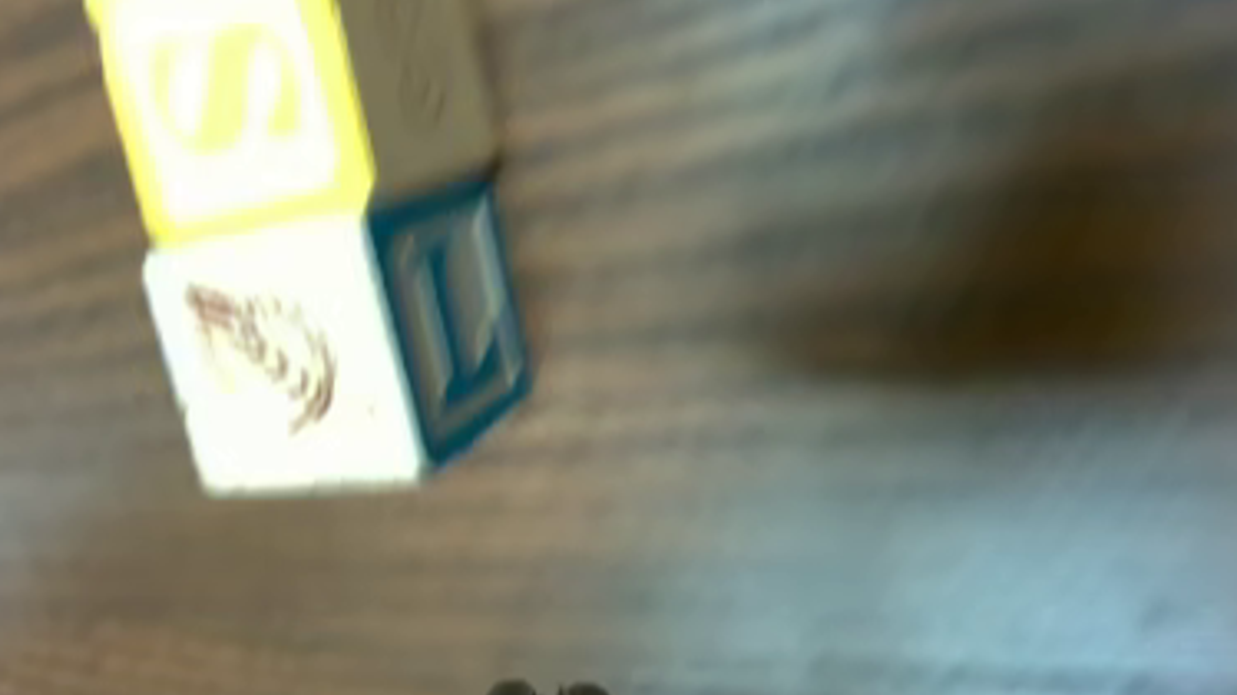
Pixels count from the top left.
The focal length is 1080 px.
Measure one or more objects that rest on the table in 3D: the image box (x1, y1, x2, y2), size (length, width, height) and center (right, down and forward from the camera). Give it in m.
wooden alphabet block: [146, 182, 529, 493]; [0.031, 0.029, 0.031]; [-0.031, -0.003, 0.128] m

